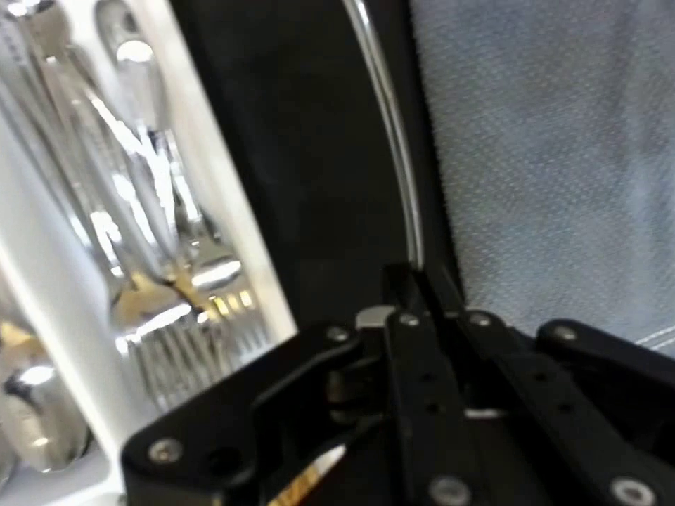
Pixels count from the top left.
| far object the spot at pixel (532,218) vs the spot at pixel (30,369) | the spot at pixel (532,218) |
| d(the spot at pixel (30,369), the spot at pixel (314,129)) | 7.0 inches |
| further back: the spot at pixel (319,263) or the spot at pixel (179,38) | the spot at pixel (319,263) |
| sensor-to-spot at pixel (510,162) distance | 10.8 inches |
| depth reading for the spot at pixel (574,277) | 11.7 inches |
